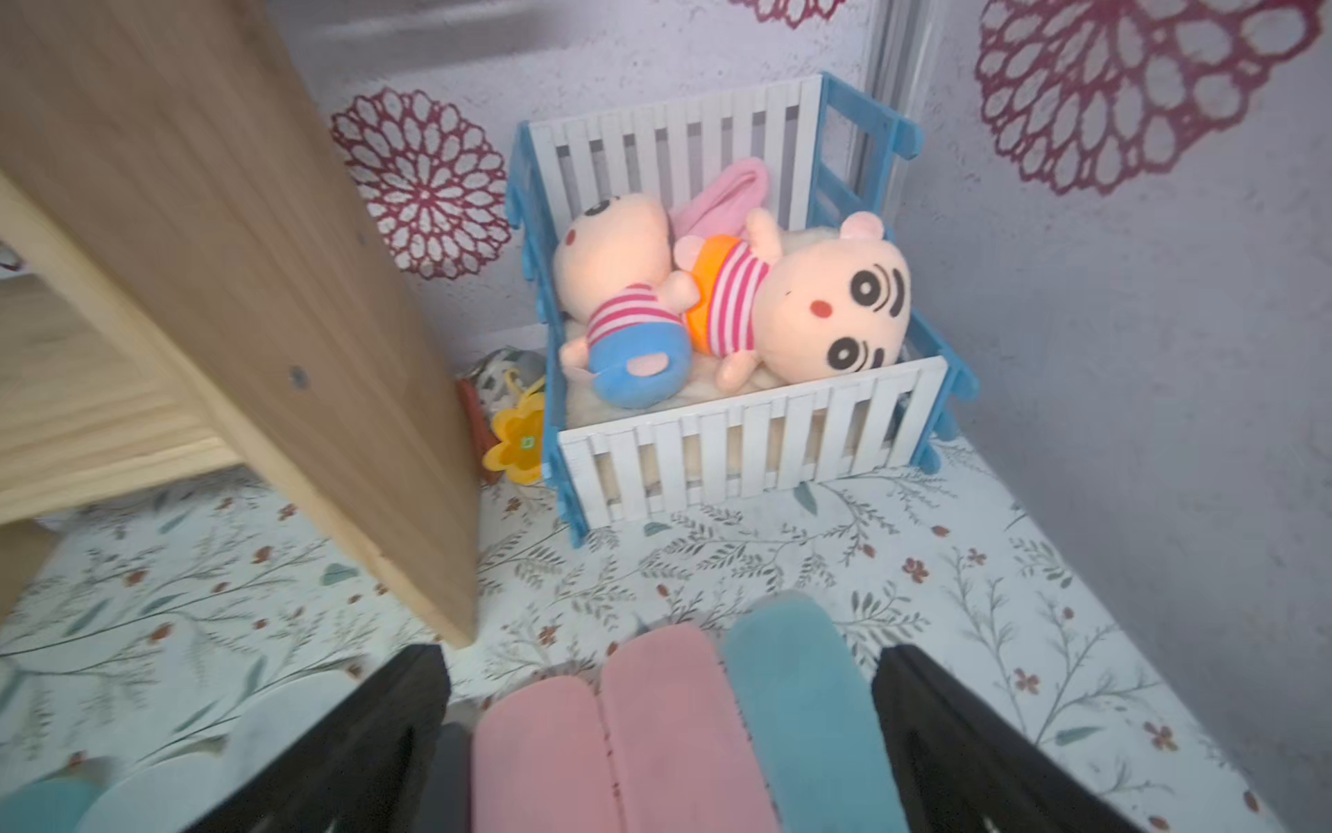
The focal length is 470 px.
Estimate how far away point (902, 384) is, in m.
0.324
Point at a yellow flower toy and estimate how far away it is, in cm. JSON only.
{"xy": [519, 439], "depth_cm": 39.6}
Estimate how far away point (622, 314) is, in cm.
35.1
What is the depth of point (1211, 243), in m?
0.241
